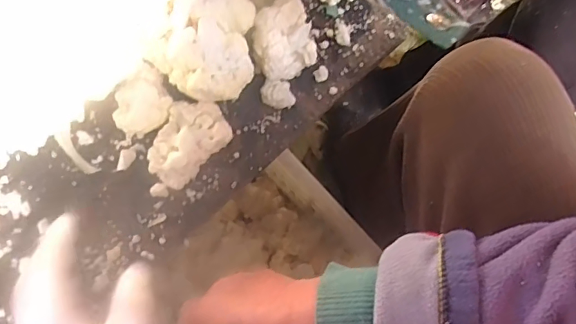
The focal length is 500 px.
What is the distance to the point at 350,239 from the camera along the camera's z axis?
0.532 m

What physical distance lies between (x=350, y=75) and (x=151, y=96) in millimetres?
182

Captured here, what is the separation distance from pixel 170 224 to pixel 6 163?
0.153 metres

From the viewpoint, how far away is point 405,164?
40.4cm

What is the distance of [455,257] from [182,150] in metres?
0.215

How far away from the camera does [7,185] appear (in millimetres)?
436

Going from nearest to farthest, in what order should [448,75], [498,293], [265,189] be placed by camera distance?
[498,293], [448,75], [265,189]

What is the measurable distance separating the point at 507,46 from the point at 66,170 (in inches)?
14.58

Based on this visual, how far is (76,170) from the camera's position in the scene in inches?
17.28

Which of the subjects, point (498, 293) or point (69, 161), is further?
point (69, 161)

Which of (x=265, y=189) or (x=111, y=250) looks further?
(x=265, y=189)

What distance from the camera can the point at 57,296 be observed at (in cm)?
28.4

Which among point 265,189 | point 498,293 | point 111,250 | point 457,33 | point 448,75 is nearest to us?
point 498,293

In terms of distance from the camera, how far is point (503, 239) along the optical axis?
31.5 centimetres

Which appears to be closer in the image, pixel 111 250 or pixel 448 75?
pixel 448 75

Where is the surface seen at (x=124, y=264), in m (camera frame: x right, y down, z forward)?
(-0.141, 0.088, 0.430)

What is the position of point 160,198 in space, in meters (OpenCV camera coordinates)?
(-0.112, 0.032, 0.441)

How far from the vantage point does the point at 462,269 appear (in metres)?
0.298

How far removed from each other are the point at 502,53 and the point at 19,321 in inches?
13.79

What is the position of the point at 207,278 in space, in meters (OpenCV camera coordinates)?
(-0.101, 0.147, 0.632)

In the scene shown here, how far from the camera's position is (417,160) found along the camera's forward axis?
39.2 centimetres

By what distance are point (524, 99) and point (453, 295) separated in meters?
0.141

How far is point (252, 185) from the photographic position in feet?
2.350
